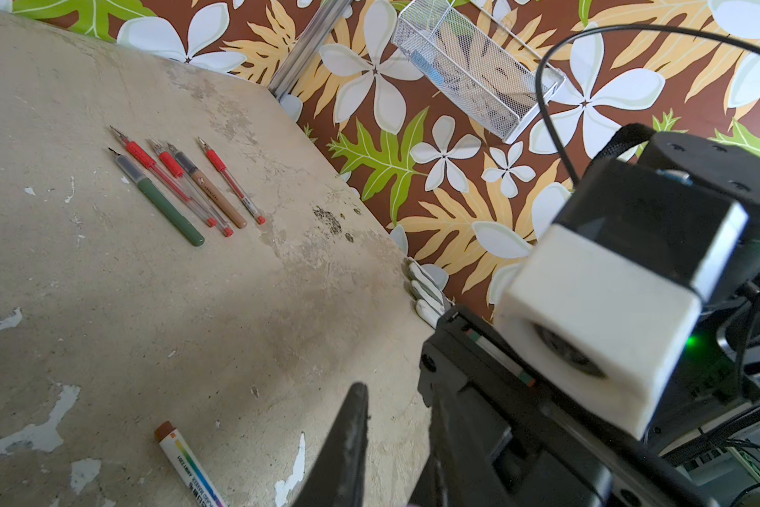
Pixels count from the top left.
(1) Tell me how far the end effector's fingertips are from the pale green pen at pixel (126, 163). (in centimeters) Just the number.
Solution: 36.9
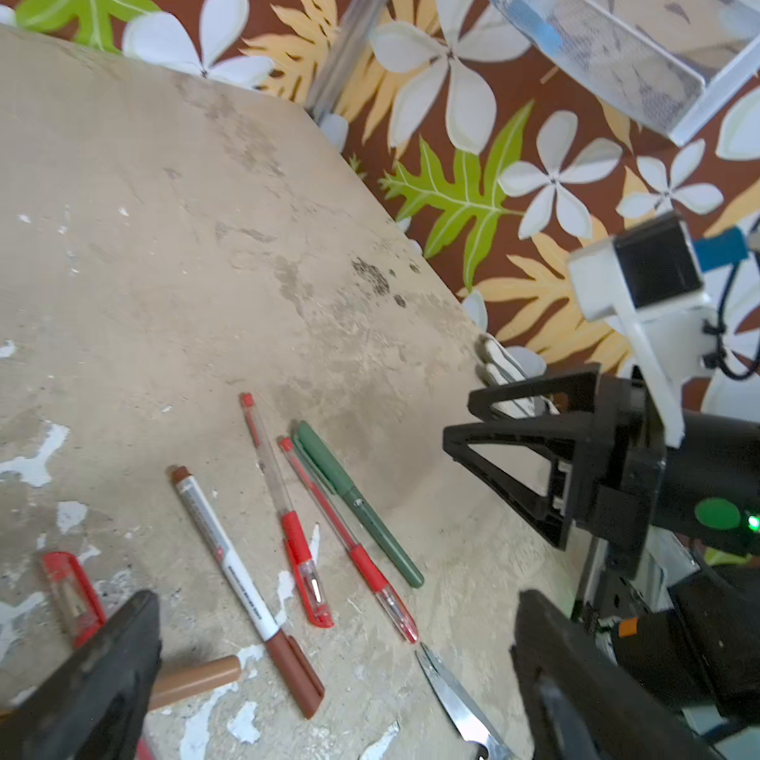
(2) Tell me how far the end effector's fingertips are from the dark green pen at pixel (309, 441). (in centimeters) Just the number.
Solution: 21.6
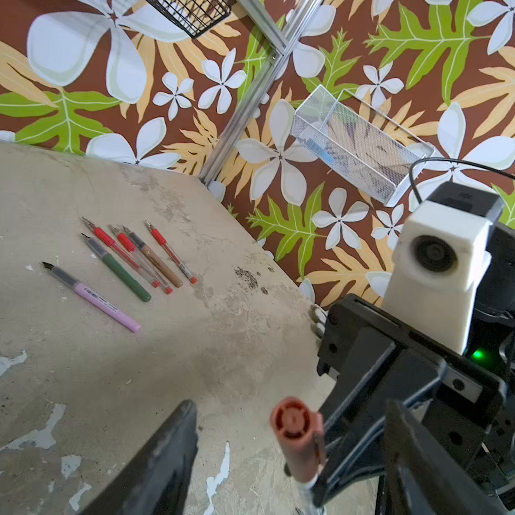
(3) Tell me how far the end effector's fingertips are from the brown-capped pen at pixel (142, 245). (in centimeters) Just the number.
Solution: 41.8
